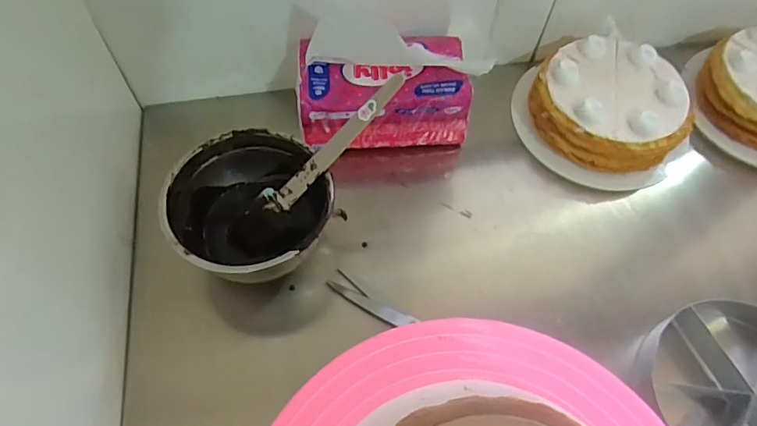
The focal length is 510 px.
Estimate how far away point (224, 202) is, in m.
0.458
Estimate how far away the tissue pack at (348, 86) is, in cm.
59.6
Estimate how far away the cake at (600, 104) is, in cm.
61.4
